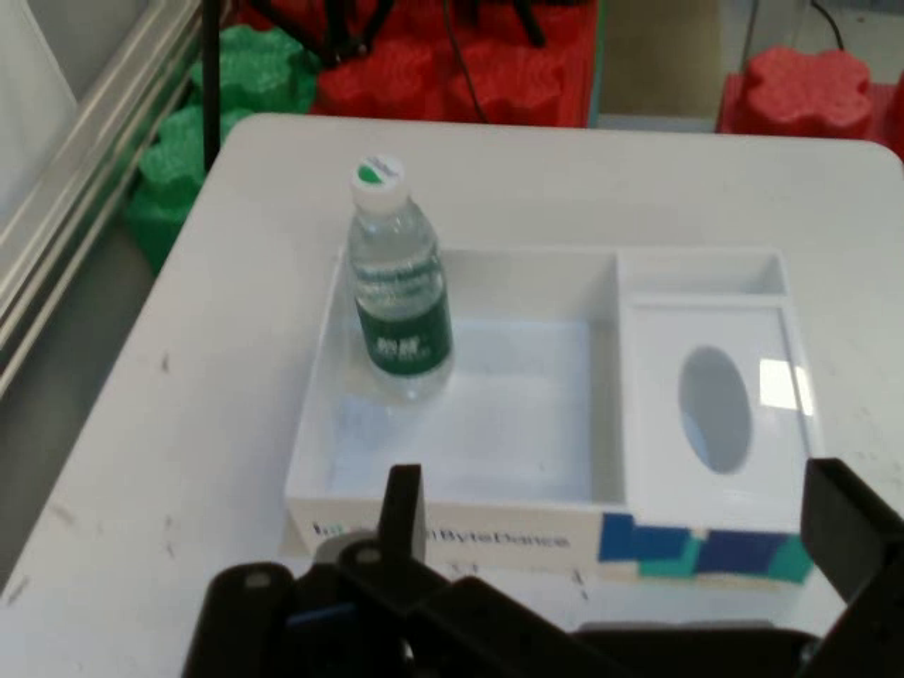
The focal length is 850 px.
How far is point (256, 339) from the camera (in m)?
0.660
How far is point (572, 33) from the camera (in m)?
0.985
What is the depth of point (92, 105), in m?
0.904
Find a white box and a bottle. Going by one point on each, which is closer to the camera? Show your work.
White box: at (572, 413), depth ~ 59.2 cm
Bottle: at (393, 247), depth ~ 49.8 cm
Comparison: 49.8 < 59.2
Answer: bottle
